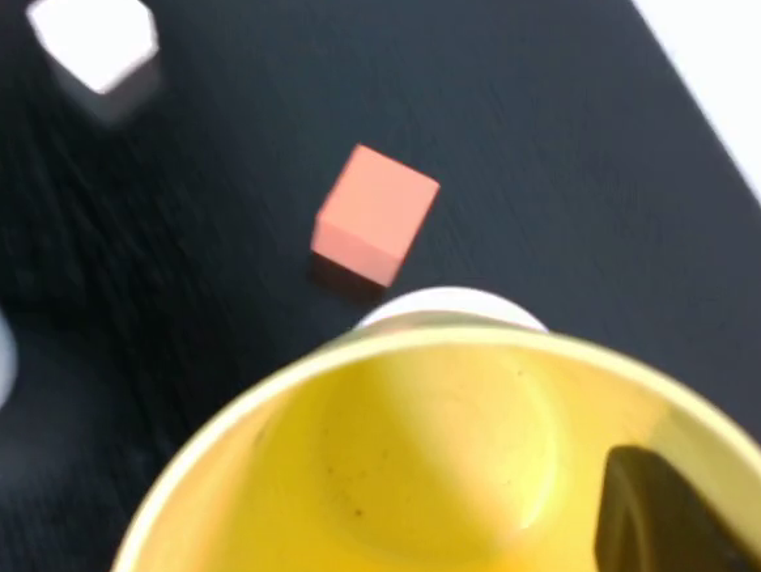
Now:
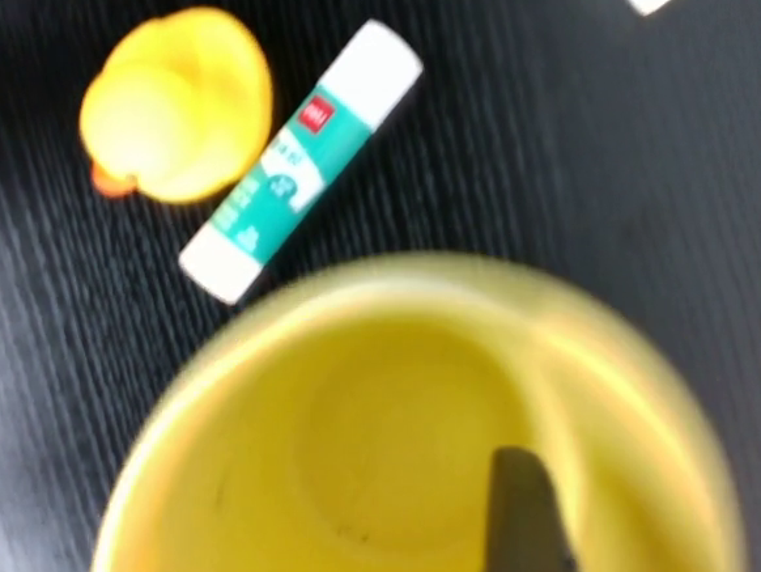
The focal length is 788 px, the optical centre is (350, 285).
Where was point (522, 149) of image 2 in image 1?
[51, 192]
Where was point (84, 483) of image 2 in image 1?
out of view
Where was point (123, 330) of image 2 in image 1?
out of view
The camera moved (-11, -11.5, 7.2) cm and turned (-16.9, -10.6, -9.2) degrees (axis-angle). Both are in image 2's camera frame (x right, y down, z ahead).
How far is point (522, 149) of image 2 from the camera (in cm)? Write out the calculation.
Match in image 1: (51, 192)
Lens distortion: small
Corrected for the turn = (51, 192) rotated by (16.9, 10.6, 9.2) degrees = (228, -86)
Parallax in x = 228 - 522 = -294 px
Pixels from centre = 228 - 350 = -122 px
Depth = (focal length * move right - pixels from centre * move ahead) / parallax = (788 * (-11) - (-122) * 7.2) / (-294) = (-8668 - (-878.4)) / (-294) = -7789.6 / (-294) = 26.5 cm
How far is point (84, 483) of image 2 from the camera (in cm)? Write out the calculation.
Match in image 1: out of view, so can't triangulate
Depth by eye ~ 27.7 cm
